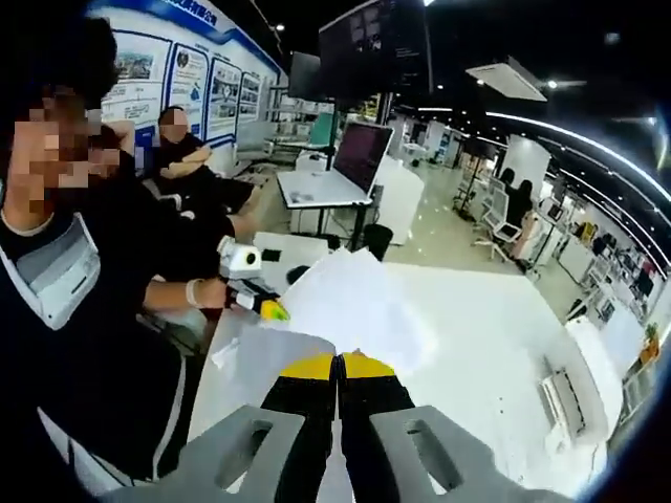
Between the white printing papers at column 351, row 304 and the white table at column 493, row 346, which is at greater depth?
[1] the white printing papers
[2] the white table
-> [2] the white table
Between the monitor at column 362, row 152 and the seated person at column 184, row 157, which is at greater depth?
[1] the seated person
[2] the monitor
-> [1] the seated person
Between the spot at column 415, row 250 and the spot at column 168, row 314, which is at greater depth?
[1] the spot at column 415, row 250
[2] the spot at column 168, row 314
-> [1] the spot at column 415, row 250
